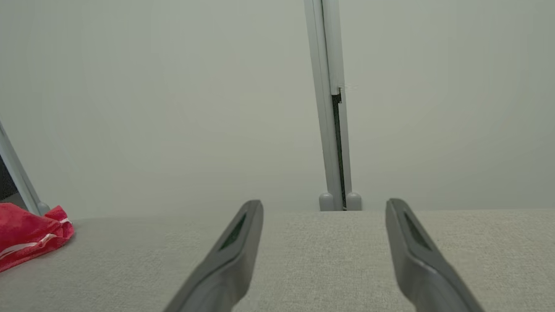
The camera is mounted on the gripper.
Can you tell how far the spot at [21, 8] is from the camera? 83.3 centimeters.
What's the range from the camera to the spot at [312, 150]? 73.4 centimeters.
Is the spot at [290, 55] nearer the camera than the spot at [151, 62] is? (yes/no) Yes.
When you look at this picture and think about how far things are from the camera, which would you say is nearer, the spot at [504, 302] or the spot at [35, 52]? The spot at [504, 302].
